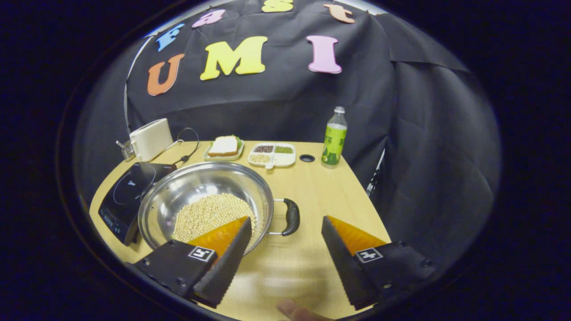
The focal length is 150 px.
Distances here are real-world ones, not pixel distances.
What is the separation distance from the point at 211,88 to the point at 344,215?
2.760 ft

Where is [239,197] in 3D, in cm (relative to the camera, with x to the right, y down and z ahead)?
(-10.0, 8.2, 29.2)

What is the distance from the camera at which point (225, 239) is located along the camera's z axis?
92 millimetres

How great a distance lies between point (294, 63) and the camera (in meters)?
0.540

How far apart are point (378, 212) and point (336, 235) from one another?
0.881 m

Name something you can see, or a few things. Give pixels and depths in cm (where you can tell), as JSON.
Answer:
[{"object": "black induction cooktop", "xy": [122, 196]}, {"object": "wooden table", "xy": [339, 209], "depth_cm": 30.4}, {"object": "white toaster", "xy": [151, 139]}, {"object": "steel pot", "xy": [196, 189], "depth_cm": 29.8}, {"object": "green bottle", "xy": [334, 142], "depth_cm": 40.2}, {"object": "sandwich plate", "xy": [222, 147], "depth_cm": 49.9}]

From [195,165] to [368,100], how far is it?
0.827 m

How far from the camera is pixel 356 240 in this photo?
0.286ft

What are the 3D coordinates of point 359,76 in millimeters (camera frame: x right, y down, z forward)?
(383, -519, 541)

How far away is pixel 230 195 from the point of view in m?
0.301

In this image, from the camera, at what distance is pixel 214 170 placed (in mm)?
318

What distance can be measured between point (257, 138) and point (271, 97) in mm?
264

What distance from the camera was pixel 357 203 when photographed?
1.034ft

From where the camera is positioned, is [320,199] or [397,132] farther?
[397,132]

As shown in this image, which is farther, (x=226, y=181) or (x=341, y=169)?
(x=341, y=169)

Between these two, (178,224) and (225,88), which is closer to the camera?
(178,224)

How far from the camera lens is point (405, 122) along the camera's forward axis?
51.2 cm

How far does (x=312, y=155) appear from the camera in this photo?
53.3cm
